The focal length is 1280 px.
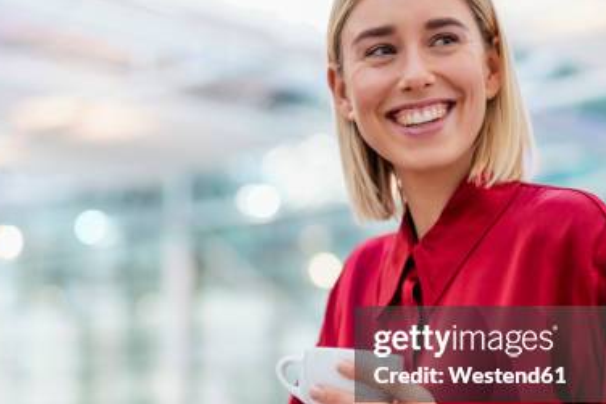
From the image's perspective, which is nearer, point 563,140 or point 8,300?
point 563,140

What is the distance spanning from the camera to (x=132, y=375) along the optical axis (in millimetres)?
11407

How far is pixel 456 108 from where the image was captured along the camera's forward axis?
157 centimetres

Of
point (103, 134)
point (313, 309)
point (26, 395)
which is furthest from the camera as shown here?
point (26, 395)

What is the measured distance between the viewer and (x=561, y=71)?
7841mm

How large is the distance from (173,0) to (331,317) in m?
4.10

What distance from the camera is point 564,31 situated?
587cm

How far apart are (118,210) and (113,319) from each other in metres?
1.07

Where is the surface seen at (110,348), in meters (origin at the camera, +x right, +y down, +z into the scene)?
(-1.76, 1.34, 11.59)

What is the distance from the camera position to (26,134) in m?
7.97

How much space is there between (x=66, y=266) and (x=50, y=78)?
5077 millimetres

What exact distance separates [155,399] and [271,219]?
2.16m

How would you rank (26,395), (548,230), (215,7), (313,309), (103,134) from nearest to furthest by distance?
1. (548,230)
2. (215,7)
3. (103,134)
4. (313,309)
5. (26,395)

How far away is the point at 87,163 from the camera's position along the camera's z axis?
8.70 m

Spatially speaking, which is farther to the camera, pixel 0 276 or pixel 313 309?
pixel 0 276

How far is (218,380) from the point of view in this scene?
1078 cm

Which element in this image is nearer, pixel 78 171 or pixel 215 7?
pixel 215 7

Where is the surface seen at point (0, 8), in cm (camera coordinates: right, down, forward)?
(-144, -92, 609)

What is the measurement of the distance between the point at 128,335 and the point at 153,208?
1269 millimetres

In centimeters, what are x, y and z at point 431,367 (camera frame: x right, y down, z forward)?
(15, 20, 151)

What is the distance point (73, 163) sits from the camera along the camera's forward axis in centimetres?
867

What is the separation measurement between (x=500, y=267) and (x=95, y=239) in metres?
10.1

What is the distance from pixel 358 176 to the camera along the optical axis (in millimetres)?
1791
